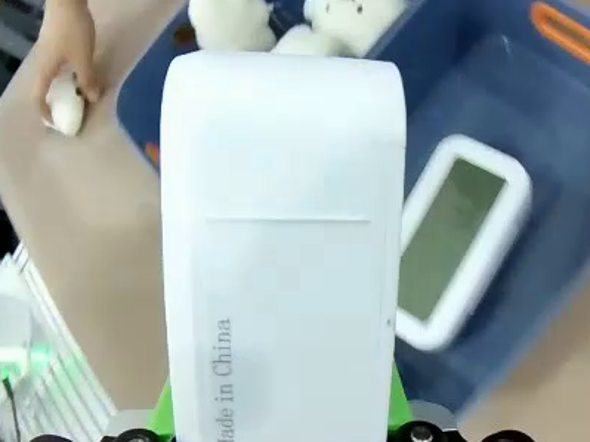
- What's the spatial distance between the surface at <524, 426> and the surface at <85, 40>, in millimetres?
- 616 millimetres.
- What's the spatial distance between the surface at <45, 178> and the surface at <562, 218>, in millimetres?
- 617 millimetres.
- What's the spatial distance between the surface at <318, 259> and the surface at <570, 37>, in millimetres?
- 325 millimetres.
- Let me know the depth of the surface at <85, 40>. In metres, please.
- 0.598 metres.
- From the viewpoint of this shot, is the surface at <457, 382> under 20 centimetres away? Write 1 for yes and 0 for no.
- 0
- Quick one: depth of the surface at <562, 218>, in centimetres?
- 35.2 centimetres.
